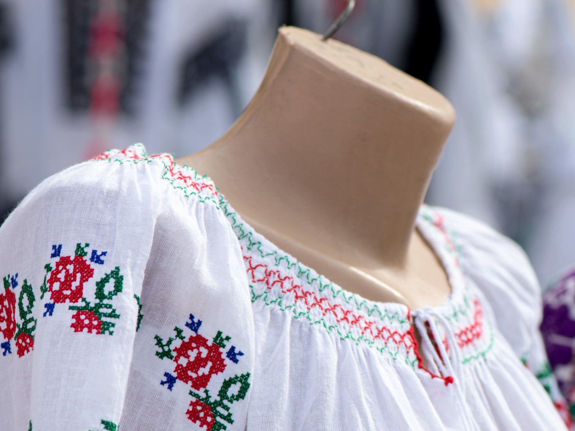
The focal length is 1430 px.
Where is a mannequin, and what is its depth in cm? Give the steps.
Position in the image: (337, 166)
Endpoints: (279, 29), (416, 306)
Size in the image = sqrt((416 - 279)^2 + (306 - 29)^2) = 309 px
Actual size ≈ 19.0 cm
Depth = focal length * actual size / size in the image = 1430 * 19.0 / 309 = 87.9 cm
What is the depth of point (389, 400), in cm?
82.7
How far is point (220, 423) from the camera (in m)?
0.781
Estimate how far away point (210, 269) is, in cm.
78.9
